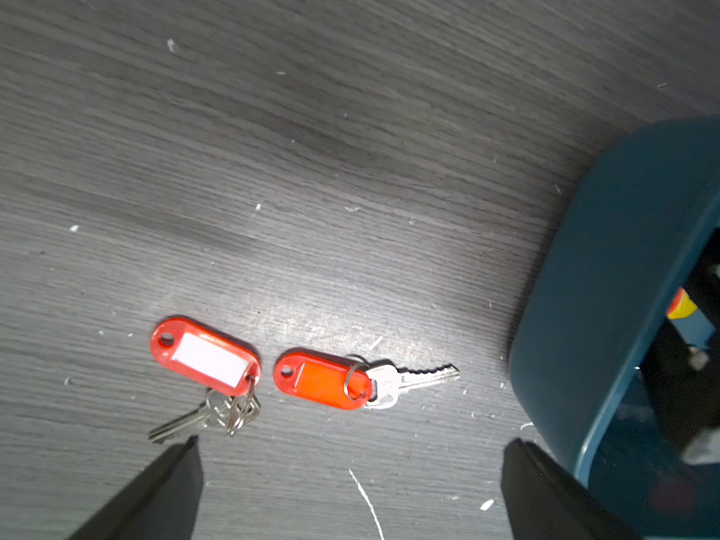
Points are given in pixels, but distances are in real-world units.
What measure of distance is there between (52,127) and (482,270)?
17.7 cm

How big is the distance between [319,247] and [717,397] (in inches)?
5.02

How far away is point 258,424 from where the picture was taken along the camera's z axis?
0.566 feet

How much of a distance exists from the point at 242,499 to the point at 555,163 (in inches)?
8.56

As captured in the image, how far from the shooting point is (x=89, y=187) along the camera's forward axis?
0.12 meters

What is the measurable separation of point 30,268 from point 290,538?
183 millimetres

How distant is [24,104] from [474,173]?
0.17 meters

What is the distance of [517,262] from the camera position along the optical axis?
17.1cm

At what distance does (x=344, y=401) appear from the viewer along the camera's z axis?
0.564ft

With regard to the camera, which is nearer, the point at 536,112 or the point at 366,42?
the point at 366,42

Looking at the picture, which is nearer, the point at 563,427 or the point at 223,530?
the point at 563,427

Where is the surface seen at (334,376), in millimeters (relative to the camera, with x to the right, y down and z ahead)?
(-13, 47, 167)

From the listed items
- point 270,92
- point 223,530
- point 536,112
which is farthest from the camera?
point 223,530

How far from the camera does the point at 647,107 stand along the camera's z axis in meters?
0.16

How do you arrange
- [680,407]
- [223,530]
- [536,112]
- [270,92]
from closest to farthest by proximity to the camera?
[680,407] < [270,92] < [536,112] < [223,530]

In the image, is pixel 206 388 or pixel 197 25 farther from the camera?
pixel 206 388

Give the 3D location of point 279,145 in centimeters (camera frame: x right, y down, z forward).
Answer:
(-3.1, -4.4, 13.3)

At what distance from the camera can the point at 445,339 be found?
0.582 ft

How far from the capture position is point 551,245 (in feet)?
0.56

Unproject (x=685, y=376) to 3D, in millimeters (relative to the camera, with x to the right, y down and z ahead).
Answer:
(95, 29, 109)

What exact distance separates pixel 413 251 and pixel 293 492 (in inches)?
5.44

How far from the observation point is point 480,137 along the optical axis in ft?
0.48

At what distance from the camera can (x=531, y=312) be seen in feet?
0.54
